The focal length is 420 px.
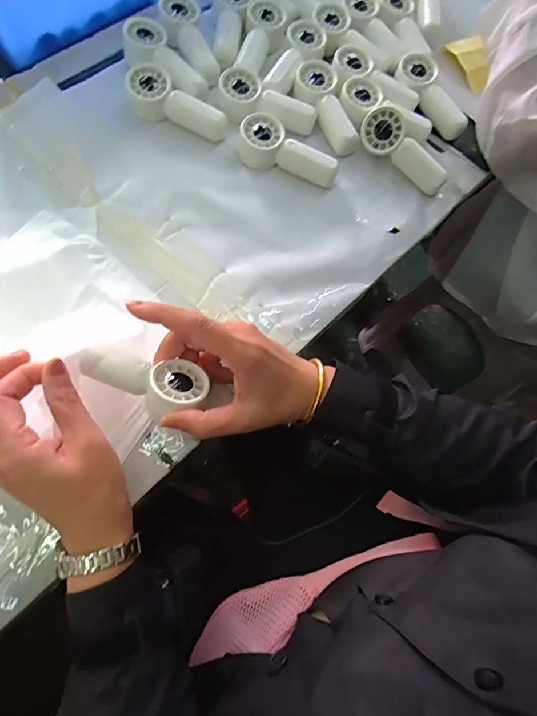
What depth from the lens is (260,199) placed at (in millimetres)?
454

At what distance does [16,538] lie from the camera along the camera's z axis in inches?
12.92

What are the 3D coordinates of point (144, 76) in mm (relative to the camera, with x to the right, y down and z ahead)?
(-132, -299, 449)

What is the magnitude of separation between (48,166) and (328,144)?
301 millimetres

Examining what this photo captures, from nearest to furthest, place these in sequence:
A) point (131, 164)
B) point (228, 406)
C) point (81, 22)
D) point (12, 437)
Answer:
point (12, 437) < point (228, 406) < point (131, 164) < point (81, 22)

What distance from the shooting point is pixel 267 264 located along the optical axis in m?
0.43

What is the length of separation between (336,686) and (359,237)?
38.8cm

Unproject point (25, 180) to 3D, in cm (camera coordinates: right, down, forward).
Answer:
(-24.6, -17.9, 42.7)

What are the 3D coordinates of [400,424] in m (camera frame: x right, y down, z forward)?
(0.113, 0.057, 0.361)

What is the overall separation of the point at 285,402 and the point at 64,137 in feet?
1.21

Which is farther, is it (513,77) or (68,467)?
(513,77)

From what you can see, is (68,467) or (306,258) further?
(306,258)

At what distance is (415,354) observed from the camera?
1.06 metres

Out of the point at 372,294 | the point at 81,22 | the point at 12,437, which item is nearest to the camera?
the point at 12,437

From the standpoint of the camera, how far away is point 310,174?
459 mm

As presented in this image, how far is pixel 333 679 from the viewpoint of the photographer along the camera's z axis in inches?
8.33

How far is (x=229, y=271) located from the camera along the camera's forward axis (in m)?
0.42

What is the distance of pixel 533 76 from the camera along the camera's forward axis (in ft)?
1.57

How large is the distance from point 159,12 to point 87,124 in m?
0.16

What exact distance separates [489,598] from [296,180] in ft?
1.36

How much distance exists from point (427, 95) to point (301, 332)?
342 mm

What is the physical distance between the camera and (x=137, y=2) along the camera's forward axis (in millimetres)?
515

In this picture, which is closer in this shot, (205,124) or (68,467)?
(68,467)
